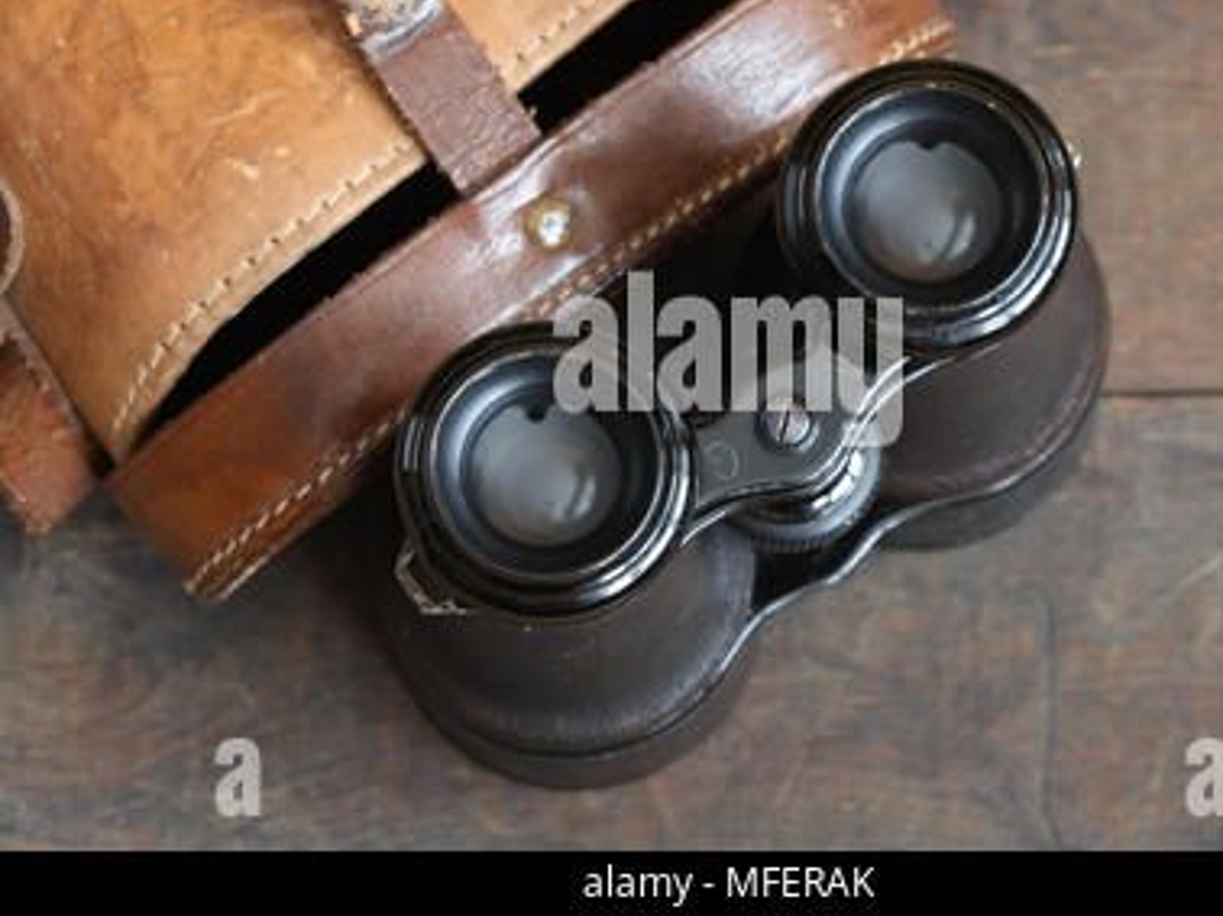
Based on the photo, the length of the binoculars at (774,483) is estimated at 4.5 inches.
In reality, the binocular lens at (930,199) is 1.6 inches wide.
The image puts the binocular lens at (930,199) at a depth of 15.3 inches.
